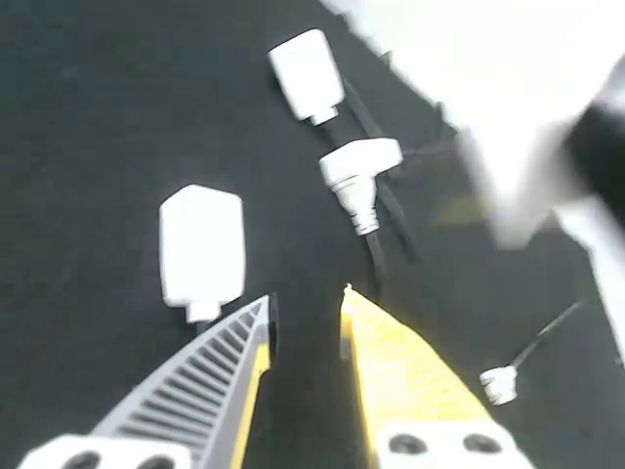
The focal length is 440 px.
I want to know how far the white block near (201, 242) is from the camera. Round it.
approximately 19 centimeters
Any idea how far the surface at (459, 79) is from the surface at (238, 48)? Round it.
approximately 93 centimeters
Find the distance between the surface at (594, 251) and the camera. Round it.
approximately 68 centimeters
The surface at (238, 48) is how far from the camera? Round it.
approximately 28 centimeters
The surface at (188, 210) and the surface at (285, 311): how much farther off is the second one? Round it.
approximately 4 centimeters
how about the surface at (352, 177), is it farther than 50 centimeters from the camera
no
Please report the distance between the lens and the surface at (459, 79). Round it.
approximately 107 centimeters
